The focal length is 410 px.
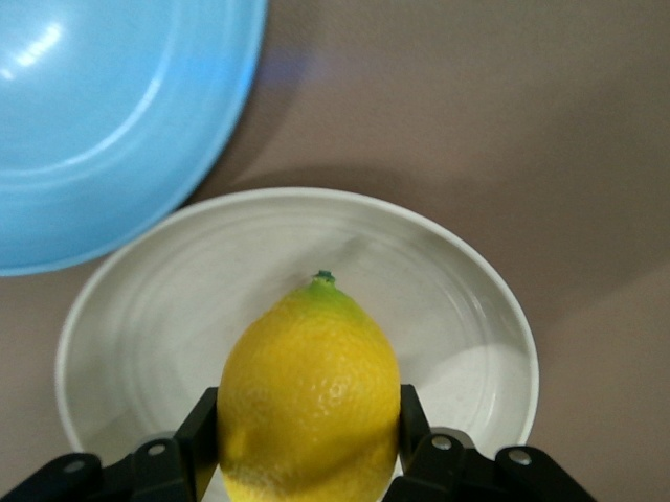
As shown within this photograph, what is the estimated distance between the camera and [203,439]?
0.422ft

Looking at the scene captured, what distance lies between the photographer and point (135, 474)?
0.101 meters

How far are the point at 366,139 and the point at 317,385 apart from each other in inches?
3.44

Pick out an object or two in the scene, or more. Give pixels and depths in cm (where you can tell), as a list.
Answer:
- lemon (309,387): 12.2 cm
- beige plate (462,313)

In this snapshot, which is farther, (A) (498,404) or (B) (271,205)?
(A) (498,404)

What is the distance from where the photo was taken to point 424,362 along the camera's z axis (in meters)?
0.189

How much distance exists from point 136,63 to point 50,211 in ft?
0.202

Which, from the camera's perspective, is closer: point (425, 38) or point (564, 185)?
point (425, 38)

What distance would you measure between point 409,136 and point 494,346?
0.101 m

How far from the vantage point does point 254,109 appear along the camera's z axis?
14.4 cm

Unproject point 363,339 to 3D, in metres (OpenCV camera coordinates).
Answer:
(0.009, 0.029, 0.137)

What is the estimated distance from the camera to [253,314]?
176 mm

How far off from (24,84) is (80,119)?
0.063 feet

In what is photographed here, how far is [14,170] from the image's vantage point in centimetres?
14.6

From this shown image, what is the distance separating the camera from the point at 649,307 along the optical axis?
0.182 m

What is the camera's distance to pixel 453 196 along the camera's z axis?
15.9 centimetres

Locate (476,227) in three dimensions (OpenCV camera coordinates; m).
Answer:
(0.057, -0.010, 0.165)

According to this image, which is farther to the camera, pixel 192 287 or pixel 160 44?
pixel 192 287
